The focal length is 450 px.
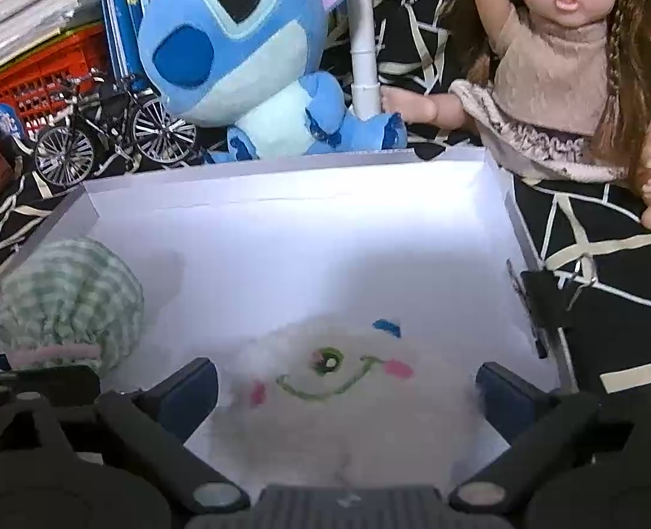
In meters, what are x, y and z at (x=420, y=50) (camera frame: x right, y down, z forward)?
(0.077, -0.178, 0.341)

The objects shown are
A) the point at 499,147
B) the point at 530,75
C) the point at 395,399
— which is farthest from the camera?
the point at 499,147

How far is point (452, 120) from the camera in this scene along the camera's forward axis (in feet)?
1.058

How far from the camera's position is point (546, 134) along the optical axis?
0.279 m

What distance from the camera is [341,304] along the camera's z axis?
0.715 feet

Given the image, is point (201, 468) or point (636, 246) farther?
point (636, 246)

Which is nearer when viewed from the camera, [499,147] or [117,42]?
[499,147]

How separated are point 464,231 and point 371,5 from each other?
8.06 inches

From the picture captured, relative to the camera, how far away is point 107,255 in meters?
0.193

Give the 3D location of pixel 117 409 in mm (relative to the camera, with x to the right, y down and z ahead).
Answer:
(-42, 29, 80)

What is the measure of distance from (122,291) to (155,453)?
14.5cm

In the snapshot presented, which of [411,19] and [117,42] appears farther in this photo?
[117,42]

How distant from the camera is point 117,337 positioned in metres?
0.194

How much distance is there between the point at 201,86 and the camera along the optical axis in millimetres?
267

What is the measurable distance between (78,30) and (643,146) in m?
0.473

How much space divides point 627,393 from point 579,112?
0.630 ft

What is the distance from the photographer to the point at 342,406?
0.135 m

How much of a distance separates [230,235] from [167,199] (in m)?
0.067

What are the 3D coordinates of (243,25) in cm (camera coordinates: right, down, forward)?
(-5.1, -14.3, 24.2)

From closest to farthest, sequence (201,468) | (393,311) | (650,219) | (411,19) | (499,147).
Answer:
(201,468) < (393,311) < (650,219) < (499,147) < (411,19)

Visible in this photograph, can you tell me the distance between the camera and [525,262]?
196mm

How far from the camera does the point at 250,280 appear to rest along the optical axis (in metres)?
0.240

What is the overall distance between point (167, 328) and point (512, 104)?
26.4 cm
